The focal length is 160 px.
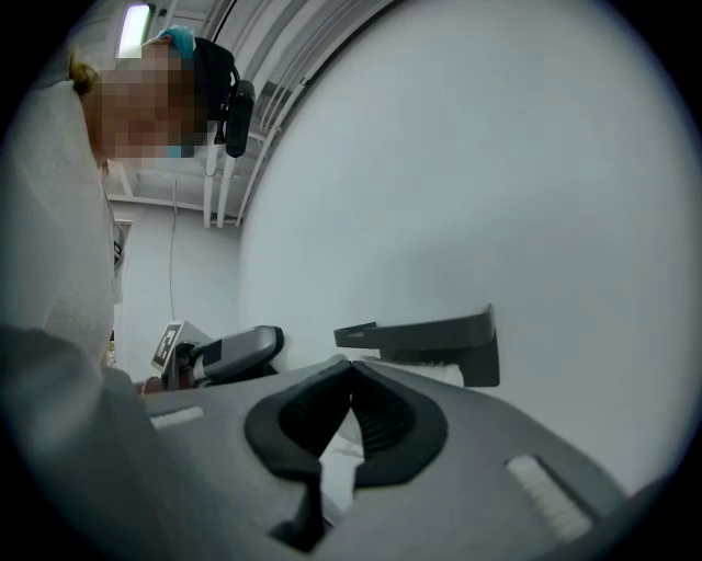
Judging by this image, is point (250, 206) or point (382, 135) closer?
point (382, 135)

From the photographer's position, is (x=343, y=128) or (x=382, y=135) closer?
(x=382, y=135)

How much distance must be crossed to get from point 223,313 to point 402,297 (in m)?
2.027

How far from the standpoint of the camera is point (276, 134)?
121.3 cm

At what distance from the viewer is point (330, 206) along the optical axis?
16.38 inches

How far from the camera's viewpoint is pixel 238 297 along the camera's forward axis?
67.32 inches

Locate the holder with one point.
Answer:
[428,335]

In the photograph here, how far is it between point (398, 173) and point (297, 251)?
1.305ft

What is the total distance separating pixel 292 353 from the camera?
530 mm

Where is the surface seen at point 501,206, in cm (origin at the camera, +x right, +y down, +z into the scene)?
(18.3, -9.2, 15.3)

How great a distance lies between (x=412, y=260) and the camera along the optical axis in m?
0.244

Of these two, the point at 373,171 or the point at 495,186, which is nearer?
the point at 495,186

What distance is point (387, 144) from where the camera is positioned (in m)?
0.286

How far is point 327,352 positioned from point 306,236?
348mm

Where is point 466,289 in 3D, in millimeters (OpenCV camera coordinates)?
(143, 11, 186)

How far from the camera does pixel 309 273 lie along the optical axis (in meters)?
0.467

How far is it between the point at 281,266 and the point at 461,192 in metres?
0.638

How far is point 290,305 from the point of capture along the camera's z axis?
55.7 centimetres
